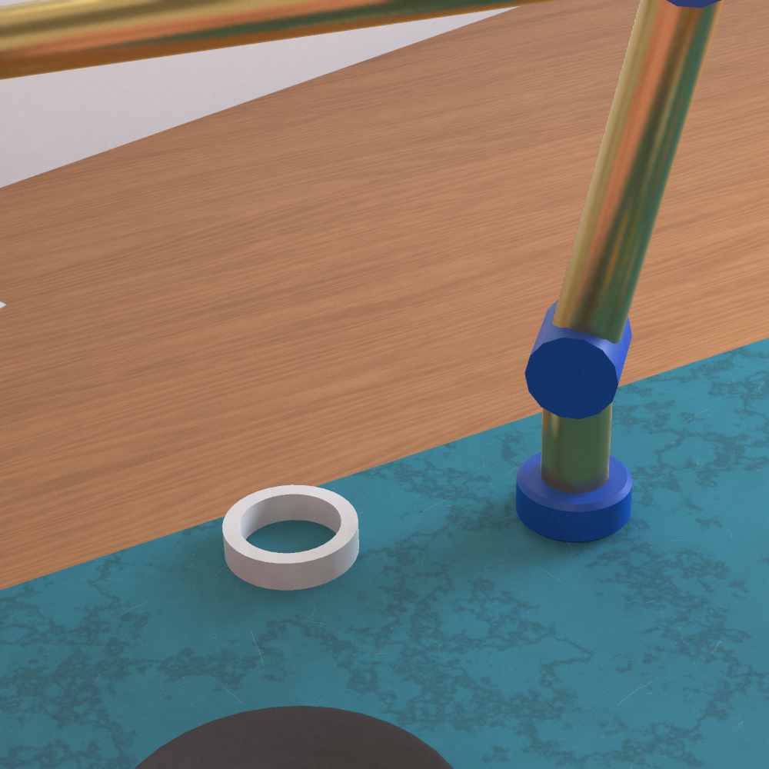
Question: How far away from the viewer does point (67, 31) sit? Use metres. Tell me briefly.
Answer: Somewhere near 1.19 m.

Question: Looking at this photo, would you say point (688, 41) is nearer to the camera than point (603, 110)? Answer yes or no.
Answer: Yes

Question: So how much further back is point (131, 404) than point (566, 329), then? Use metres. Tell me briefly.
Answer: Approximately 1.44 m.

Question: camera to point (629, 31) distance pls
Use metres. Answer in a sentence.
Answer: I'd estimate 4.10 m.

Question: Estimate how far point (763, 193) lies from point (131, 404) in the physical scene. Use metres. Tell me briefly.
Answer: Roughly 1.35 m.

